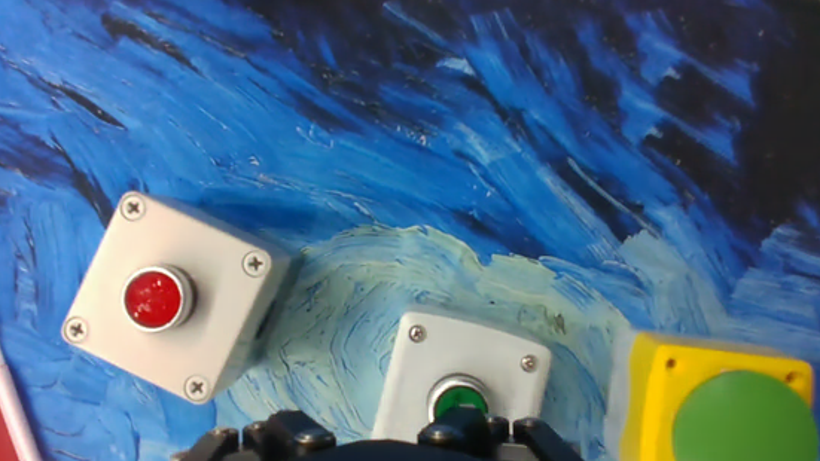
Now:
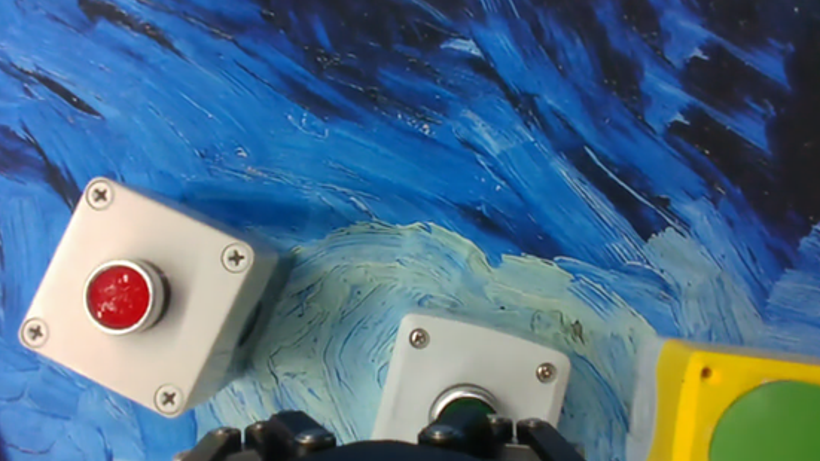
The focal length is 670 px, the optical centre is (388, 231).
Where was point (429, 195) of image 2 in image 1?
[426, 201]
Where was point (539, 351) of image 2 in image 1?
[523, 345]
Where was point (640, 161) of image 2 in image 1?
[618, 170]
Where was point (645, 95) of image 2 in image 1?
[622, 111]
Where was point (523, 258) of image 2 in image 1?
[511, 257]
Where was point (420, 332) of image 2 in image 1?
[418, 328]
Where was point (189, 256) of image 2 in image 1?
[214, 262]
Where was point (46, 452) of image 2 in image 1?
[78, 435]
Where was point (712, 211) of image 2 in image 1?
[682, 216]
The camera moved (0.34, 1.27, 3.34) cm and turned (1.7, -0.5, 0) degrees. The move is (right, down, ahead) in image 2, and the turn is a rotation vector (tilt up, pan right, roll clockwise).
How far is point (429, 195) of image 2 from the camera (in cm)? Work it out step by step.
In image 1: (426, 201)
Lens distortion: small
With the camera's turn undone = (426, 201) rotated by (-1.7, 0.5, 0) degrees = (432, 221)
Disparity in y = 221 − 195 = 26 px
Pixels from centre = 221 − 231 = -10 px
Depth = (focal length × move down − pixels from centre × move ahead) ÷ disparity = (670 × 1.27 − (-10) × 3.34) ÷ 26 = (850.9 − (-33.4)) ÷ 26 = 884.3 ÷ 26 = 34.0 cm
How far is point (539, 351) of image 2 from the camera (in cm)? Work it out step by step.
In image 1: (523, 345)
Lens distortion: small
With the camera's turn undone = (523, 345) rotated by (-1.7, 0.5, 0) degrees = (530, 366)
Disparity in y = 366 − 351 = 15 px
Pixels from centre = 366 − 231 = 135 px
Depth = (focal length × move down − pixels from centre × move ahead) ÷ disparity = (670 × 1.27 − 135 × 3.34) ÷ 15 = (850.9 − 450.9) ÷ 15 = 400 ÷ 15 = 26.7 cm
